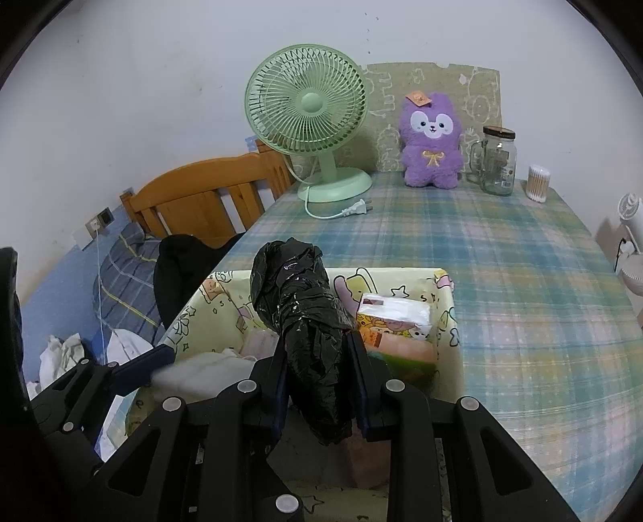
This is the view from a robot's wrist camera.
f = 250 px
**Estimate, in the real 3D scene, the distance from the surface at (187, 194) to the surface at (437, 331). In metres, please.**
0.925 metres

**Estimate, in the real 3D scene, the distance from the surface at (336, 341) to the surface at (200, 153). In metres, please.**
0.839 metres

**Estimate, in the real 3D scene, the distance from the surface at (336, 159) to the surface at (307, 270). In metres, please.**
0.583 metres

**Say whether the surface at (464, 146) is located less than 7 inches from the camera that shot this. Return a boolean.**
false

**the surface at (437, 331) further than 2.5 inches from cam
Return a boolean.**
true

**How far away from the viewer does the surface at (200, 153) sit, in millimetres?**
686 millimetres

